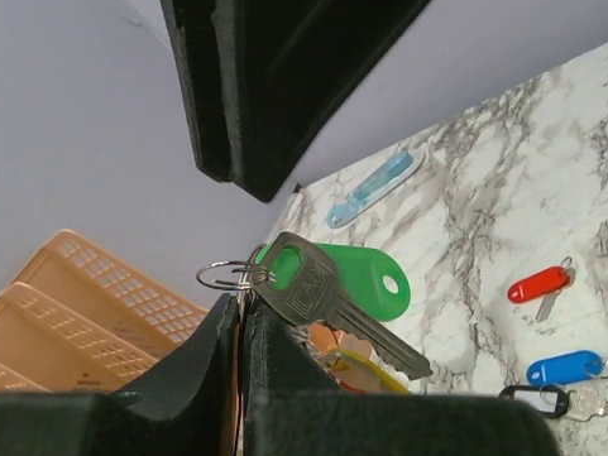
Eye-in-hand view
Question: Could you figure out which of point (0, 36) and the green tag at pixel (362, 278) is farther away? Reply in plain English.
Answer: Point (0, 36) is the farther one.

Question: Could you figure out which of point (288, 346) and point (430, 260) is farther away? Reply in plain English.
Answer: Point (430, 260) is the farther one.

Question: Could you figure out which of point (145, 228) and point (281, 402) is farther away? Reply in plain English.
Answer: Point (145, 228) is the farther one.

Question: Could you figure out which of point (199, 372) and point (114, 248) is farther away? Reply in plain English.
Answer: Point (114, 248) is the farther one.

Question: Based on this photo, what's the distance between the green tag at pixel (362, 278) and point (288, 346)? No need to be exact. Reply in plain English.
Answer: About 0.04 m, straight-line.

